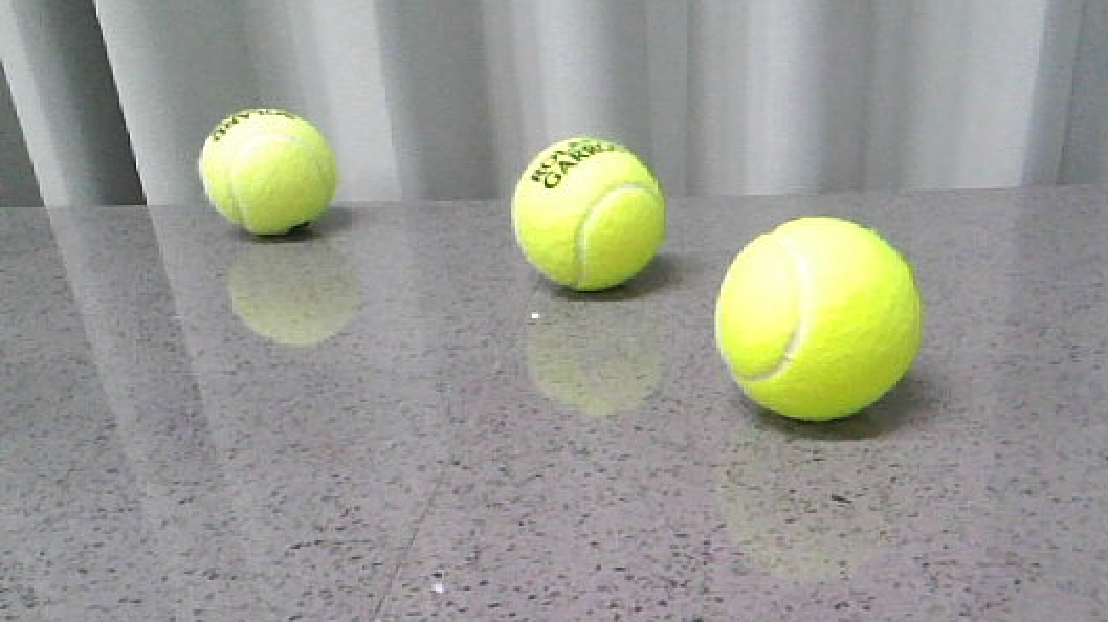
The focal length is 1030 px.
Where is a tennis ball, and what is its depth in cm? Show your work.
Position in the image: (817, 302)
Edges: (717, 319), (920, 319)
Apparent span = 920 - 717 = 203 px
Real span ~ 6.4 cm
Distance = focal length * real span / apparent span = 1030 * 6.4 / 203 = 32.5 cm
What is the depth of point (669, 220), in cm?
56.7
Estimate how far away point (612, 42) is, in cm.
59.8
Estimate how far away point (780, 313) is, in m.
0.314
